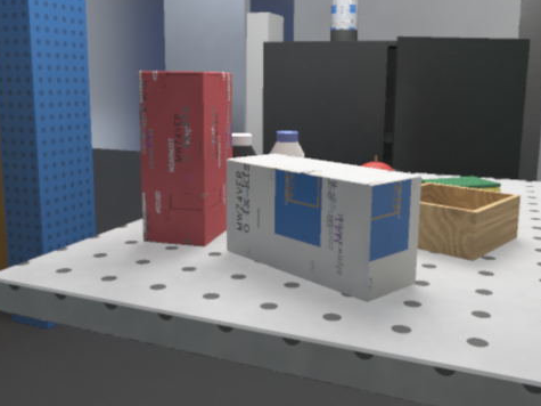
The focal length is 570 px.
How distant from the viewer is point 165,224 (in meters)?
0.594

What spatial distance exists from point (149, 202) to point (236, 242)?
105 millimetres

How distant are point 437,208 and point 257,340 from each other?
0.851 ft

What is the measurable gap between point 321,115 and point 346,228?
1.373 meters

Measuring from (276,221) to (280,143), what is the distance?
0.943 feet

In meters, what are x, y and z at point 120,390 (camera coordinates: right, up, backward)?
(-0.379, -0.472, -1.450)

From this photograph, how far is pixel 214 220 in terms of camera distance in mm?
610

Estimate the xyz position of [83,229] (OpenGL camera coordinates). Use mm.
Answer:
(-622, -89, -1889)

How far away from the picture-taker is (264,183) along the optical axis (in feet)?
1.699

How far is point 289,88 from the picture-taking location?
1.798m

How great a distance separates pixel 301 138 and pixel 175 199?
4.160 ft

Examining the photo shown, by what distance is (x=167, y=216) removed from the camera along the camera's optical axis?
1.940ft

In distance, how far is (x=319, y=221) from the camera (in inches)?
18.62

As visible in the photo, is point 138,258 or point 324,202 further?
point 138,258

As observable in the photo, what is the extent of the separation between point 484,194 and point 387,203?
0.840 ft

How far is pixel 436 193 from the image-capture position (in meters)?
0.688

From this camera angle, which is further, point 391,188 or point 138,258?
point 138,258

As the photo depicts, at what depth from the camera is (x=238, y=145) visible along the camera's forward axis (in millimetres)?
755

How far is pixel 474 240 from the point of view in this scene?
1.795ft

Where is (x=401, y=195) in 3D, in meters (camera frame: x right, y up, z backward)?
(0.105, 0.006, -0.454)
